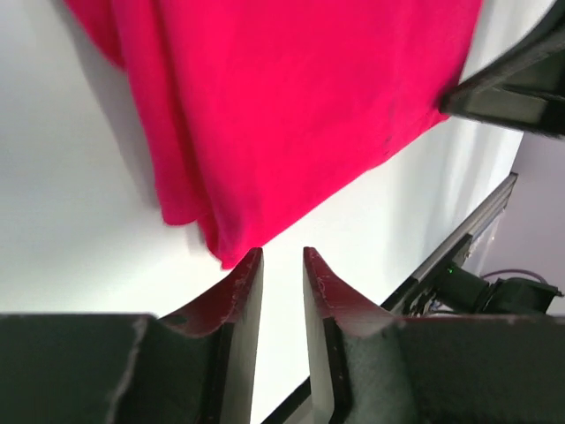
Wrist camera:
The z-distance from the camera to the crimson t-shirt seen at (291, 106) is 16.1 cm.
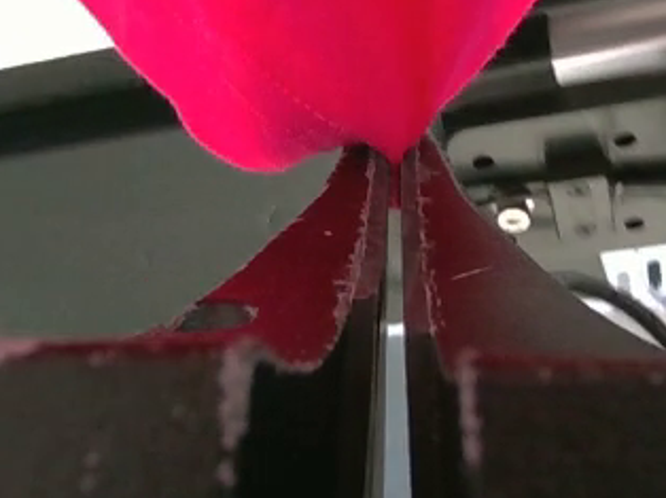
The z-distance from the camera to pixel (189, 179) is 25.4 cm.
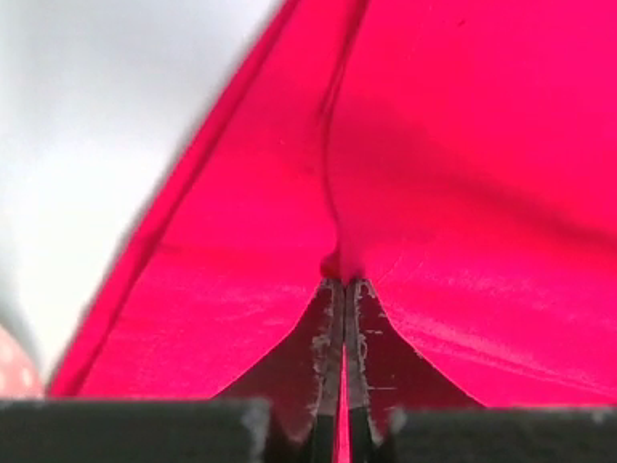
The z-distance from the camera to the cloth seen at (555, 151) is 17.6 cm.
